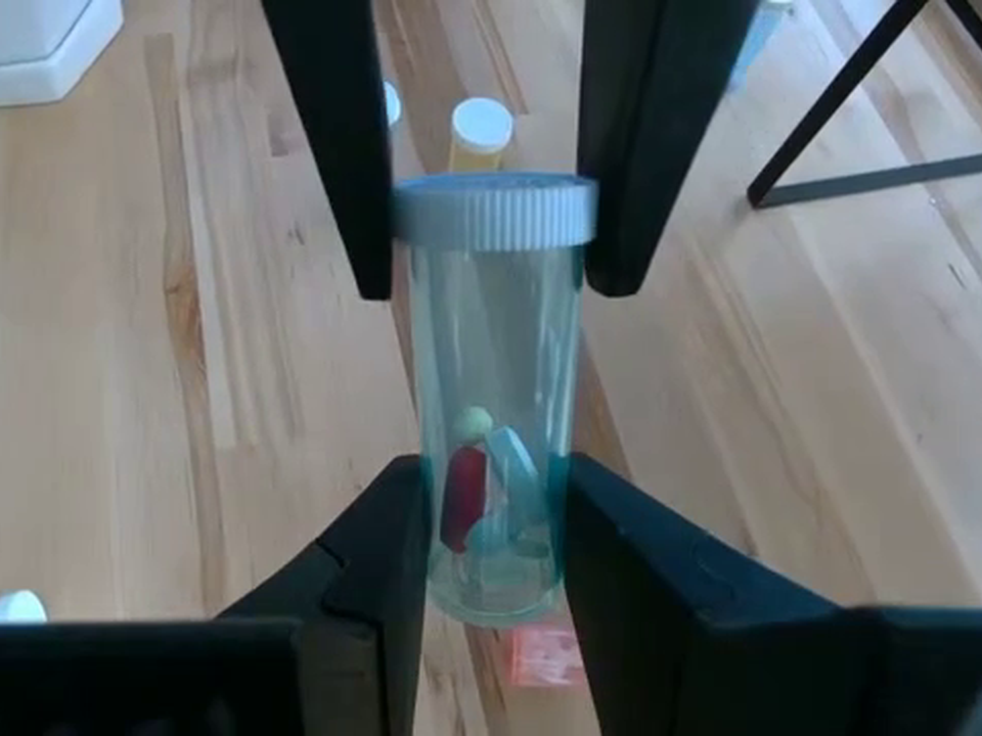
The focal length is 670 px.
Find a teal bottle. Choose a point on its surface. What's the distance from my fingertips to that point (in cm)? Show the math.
Where the fingertips would meet: pixel (495, 481), depth ≈ 10.9 cm
Teal bottle: pixel (485, 389), depth ≈ 9.1 cm
Ahead = object depth − fingertip depth = 9.1 − 10.9 = -1.8 cm
Right of the fingertips ≈ -0.3 cm
Down from the fingertips ≈ -1.6 cm
Distance = √(ahead² + right² + down²) = √((-1.8)² + (-0.3)² + (-1.6)²) = 2.4 cm
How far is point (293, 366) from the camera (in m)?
0.301
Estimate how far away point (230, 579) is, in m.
0.263
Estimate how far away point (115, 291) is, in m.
0.308
